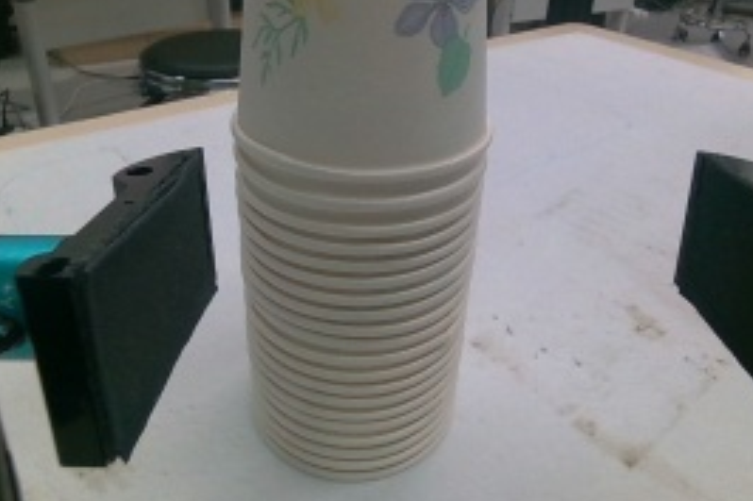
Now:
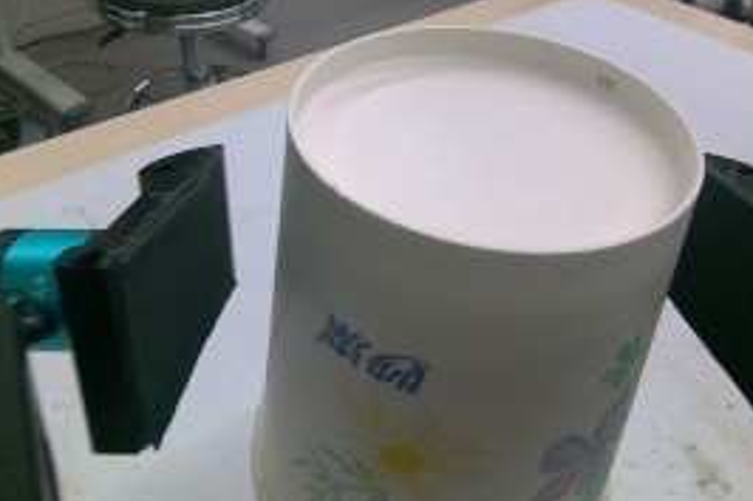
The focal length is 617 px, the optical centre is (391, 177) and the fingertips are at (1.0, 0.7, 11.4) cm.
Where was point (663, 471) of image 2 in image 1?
[605, 320]
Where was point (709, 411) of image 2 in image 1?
[651, 286]
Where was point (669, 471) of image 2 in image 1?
[610, 320]
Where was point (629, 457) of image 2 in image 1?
[575, 311]
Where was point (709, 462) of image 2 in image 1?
[646, 316]
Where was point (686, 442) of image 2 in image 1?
[628, 304]
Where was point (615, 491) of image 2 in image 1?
[559, 330]
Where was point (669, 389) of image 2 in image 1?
[618, 272]
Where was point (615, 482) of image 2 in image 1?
[560, 325]
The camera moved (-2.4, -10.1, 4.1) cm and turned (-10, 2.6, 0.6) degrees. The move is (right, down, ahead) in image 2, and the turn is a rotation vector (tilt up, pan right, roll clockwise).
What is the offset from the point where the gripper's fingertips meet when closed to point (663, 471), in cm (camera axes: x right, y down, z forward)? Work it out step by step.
In image 1: (605, 320)
Lens distortion: small
Without the rotation = (605, 320) rotated by (10, -2.6, -0.6) degrees = (570, 207)
Shift in y = 207 − 471 = -264 px
Pixels from centre = 207 − 177 = 30 px
Depth = (focal length × move down − pixels from centre × move ahead) / shift = (617 × (-10.1) − 30 × 4.1) / (-264) = (-6231.7 − 123) / (-264) = -6354.7 / (-264) = 24.1 cm
Right of the camera ≈ 10.8 cm
Down from the camera ≈ 11.6 cm
Offset = (right, down, depth) − fingertips = (10.8, 11.6, 24.1) − (1.0, 0.7, 11.4) = (9.8, 10.9, 12.7) cm
Between the fingers? no
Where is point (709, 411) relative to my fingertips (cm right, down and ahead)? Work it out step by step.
In image 1: (651, 286)
Lens distortion: small
Without the rotation = (651, 286) rotated by (10, -2.6, -0.6) degrees = (616, 174)
Shift in y = 174 − 411 = -237 px
Pixels from centre = 174 − 177 = -3 px
Depth = (focal length × move down − pixels from centre × move ahead) / shift = (617 × (-10.1) − (-3) × 4.1) / (-237) = (-6231.7 − (-12.3)) / (-237) = -6219.4 / (-237) = 26.2 cm
Right of the camera = (x − centre x) × depth / focal length = (709 − 391) × 26.2 / 617 = 13.5 cm
Down from the camera = (y − centre y) × depth / focal length = (411 − 177) × 26.2 / 617 = 9.9 cm
Offset = (right, down, depth) − fingertips = (13.5, 9.9, 26.2) − (1.0, 0.7, 11.4) = (12.5, 9.2, 14.8) cm
Between the fingers? no
